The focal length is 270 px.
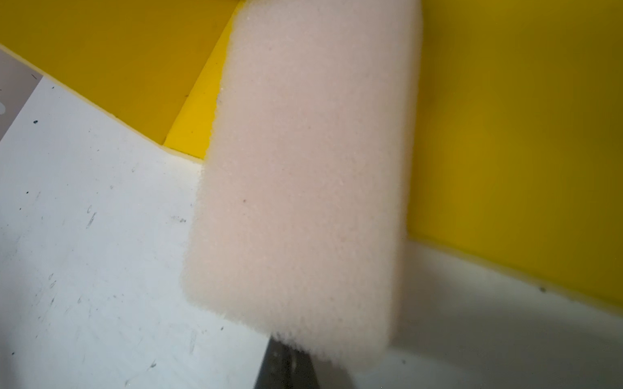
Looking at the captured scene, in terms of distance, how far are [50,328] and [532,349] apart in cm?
23.8

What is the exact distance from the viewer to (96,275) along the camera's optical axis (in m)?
0.158

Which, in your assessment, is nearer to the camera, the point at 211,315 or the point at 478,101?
the point at 478,101

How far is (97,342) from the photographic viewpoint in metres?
0.140

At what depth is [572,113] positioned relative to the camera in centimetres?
8.7

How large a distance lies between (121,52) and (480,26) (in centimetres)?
16.0

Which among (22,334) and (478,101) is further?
(22,334)

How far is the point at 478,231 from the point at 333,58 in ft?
0.220

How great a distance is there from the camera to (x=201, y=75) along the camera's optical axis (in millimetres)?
165

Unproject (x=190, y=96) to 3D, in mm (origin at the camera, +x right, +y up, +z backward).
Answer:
(-76, 57, -162)

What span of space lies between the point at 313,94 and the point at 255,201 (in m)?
0.038

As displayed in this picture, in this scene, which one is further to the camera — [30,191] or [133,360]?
[30,191]

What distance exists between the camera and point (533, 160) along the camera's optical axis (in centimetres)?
8.7

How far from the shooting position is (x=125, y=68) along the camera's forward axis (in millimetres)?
129

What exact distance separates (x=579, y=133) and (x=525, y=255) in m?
0.037

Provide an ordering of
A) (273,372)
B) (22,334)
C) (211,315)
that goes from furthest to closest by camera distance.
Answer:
1. (22,334)
2. (211,315)
3. (273,372)

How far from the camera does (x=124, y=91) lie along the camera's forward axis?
0.434 ft

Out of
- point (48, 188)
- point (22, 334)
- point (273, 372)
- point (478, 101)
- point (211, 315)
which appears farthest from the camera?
point (48, 188)

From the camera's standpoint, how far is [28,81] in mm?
360

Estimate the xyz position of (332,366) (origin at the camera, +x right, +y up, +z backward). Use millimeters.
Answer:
(7, -56, -98)

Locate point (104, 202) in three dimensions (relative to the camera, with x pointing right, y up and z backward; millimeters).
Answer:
(-147, -5, -180)

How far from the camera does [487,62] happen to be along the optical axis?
0.102 meters

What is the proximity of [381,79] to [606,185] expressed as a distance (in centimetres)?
6.4
